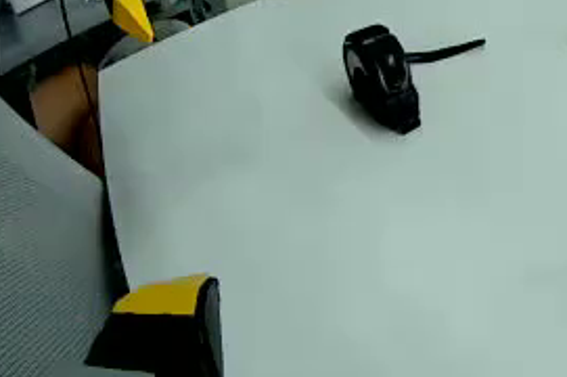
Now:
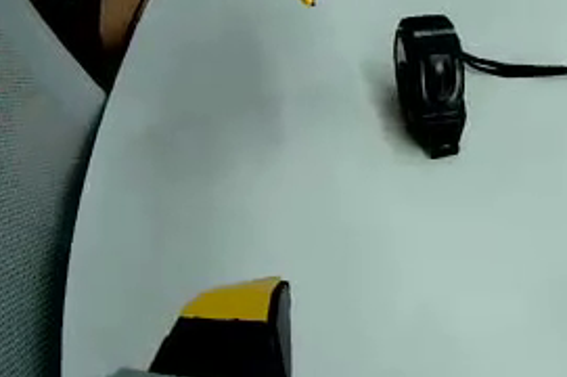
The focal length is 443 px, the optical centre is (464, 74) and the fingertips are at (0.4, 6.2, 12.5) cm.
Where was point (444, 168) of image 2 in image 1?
[411, 148]
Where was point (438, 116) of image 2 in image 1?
[398, 99]
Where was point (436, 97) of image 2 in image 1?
[394, 85]
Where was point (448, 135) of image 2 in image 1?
[410, 111]
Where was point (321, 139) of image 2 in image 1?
[302, 153]
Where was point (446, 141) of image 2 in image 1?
[410, 116]
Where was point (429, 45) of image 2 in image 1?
[377, 47]
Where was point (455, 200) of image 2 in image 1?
[425, 174]
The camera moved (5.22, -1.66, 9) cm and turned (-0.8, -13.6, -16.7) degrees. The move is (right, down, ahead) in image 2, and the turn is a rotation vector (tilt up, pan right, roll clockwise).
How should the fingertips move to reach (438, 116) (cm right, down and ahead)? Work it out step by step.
In image 1: (398, 99)
Lens distortion: small
With the camera's turn undone = (398, 99) rotated by (0.8, 13.6, 16.7) degrees = (499, 88)
Shift in x = 499 - 438 = 61 px
Pixels from centre = 499 - 464 = 35 px
Depth = (focal length * move right - pixels from centre * move ahead) / shift = (443 * 5.22 - 35 * 9) / 61 = (2312.46 - 315) / 61 = 1997.46 / 61 = 32.7 cm
Right of the camera = (x - centre x) * depth / focal length = (438 - 464) * 32.7 / 443 = -1.9 cm
Down from the camera = (y - centre y) * depth / focal length = (116 - 74) * 32.7 / 443 = 3.1 cm
From the fingertips = (right, down, depth) - fingertips = (-1.9, 3.1, 32.7) - (0.4, 6.2, 12.5) = (-2.3, -3.1, 20.2) cm
If I closed now, would that point be between the fingertips? no
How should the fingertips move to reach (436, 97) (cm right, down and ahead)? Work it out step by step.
In image 1: (394, 85)
Lens distortion: small
With the camera's turn undone = (394, 85) rotated by (0.8, 13.6, 16.7) degrees = (499, 74)
Shift in x = 499 - 436 = 63 px
Pixels from centre = 499 - 464 = 35 px
Depth = (focal length * move right - pixels from centre * move ahead) / shift = (443 * 5.22 - 35 * 9) / 63 = (2312.46 - 315) / 63 = 1997.46 / 63 = 31.7 cm
Right of the camera = (x - centre x) * depth / focal length = (436 - 464) * 31.7 / 443 = -2.0 cm
Down from the camera = (y - centre y) * depth / focal length = (97 - 74) * 31.7 / 443 = 1.6 cm
From the fingertips = (right, down, depth) - fingertips = (-2.0, 1.6, 31.7) - (0.4, 6.2, 12.5) = (-2.4, -4.6, 19.2) cm
If I closed now, would that point be between the fingertips? no
